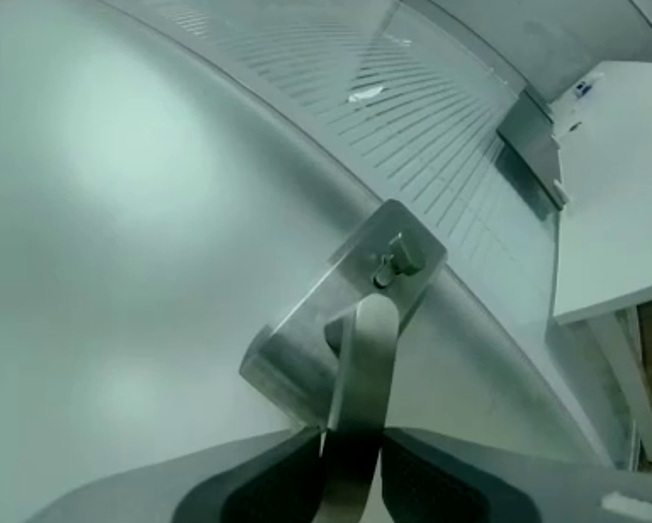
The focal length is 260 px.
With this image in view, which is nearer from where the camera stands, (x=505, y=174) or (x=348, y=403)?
(x=348, y=403)

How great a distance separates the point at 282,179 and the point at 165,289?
0.500 ft

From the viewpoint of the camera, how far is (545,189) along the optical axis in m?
0.44

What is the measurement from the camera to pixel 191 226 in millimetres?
207

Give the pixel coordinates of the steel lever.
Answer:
(359, 388)

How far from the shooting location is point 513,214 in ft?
1.41

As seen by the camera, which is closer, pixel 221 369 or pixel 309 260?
pixel 221 369

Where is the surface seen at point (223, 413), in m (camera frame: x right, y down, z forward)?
(-0.074, 0.104, 0.154)

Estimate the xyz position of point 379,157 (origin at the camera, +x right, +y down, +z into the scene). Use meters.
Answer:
(0.070, -0.142, 0.337)

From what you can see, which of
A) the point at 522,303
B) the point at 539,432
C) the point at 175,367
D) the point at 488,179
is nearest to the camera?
the point at 175,367

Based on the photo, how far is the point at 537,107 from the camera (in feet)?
3.29

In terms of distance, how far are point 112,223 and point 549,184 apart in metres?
0.73

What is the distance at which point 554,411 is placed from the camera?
255mm

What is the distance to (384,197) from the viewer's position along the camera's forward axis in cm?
26.7

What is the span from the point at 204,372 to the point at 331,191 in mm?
211

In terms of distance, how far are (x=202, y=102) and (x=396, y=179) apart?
0.25 m

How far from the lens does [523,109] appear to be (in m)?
0.66

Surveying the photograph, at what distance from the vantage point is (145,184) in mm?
209
